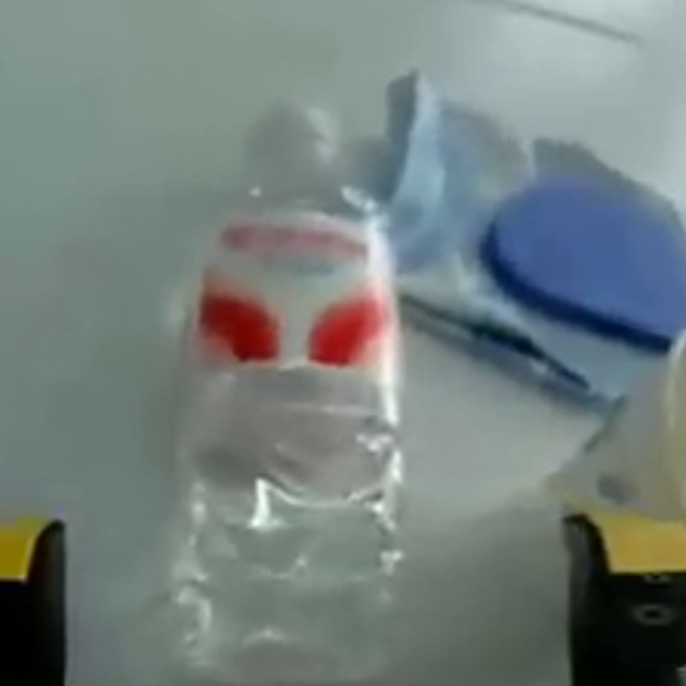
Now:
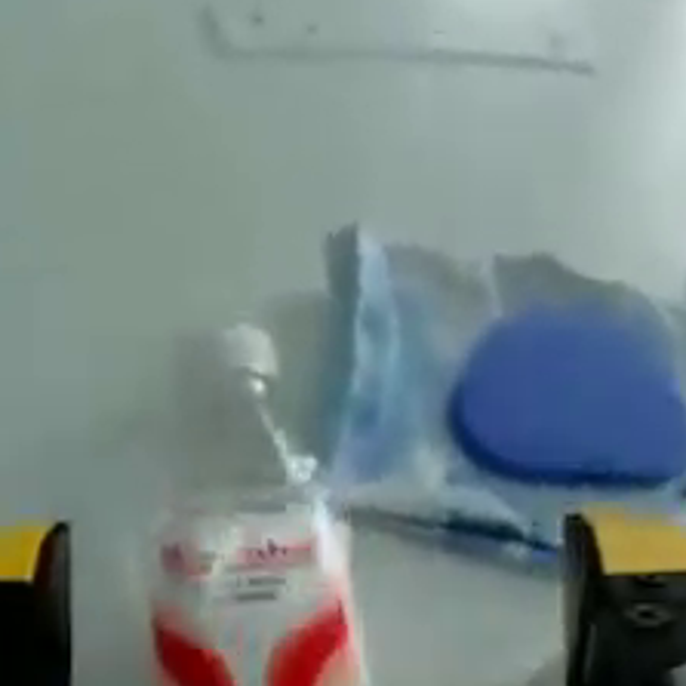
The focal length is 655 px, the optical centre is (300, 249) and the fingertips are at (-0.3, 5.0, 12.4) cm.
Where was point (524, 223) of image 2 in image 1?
[563, 129]
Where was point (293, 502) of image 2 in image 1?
[349, 213]
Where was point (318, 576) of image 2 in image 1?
[367, 274]
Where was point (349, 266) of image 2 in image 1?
[408, 101]
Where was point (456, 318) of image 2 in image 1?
[497, 171]
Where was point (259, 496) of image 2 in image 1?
[320, 204]
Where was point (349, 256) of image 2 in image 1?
[408, 94]
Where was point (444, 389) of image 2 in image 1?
[481, 219]
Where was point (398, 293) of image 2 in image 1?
[447, 143]
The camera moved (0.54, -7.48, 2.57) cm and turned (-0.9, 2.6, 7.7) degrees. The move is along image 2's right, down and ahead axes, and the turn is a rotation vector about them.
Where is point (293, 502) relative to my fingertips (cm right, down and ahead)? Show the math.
In image 1: (349, 213)
Lens distortion: small
Without the rotation = (349, 213) rotated by (0.9, -2.6, -7.7) degrees = (313, 199)
Parallax in y = 199 - 502 = -303 px
Pixels from centre = 199 - 249 = -50 px
Depth = (focal length × move down - pixels from centre × move ahead) / parallax = (655 × (-7.48) - (-50) × 2.57) / (-303) = (-4899.4 - (-128.5)) / (-303) = -4770.9 / (-303) = 15.7 cm
Right of the camera ≈ -0.2 cm
Down from the camera ≈ 6.4 cm
From the fingertips = (right, down, depth) - fingertips = (-0.2, 6.4, 15.7) - (-0.3, 5.0, 12.4) = (0.1, 1.4, 3.3) cm
Would the fingertips close on that exact spot? no
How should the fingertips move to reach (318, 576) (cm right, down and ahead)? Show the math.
In image 1: (367, 274)
Lens distortion: too large to triangulate
Estimated depth ≈ 13.8 cm
Right of the camera ≈ 0.4 cm
Down from the camera ≈ 7.6 cm
From the fingertips = (right, down, depth) - fingertips = (0.4, 7.6, 13.8) - (-0.3, 5.0, 12.4) = (0.7, 2.6, 1.4) cm
Would the fingertips close on that exact spot? no
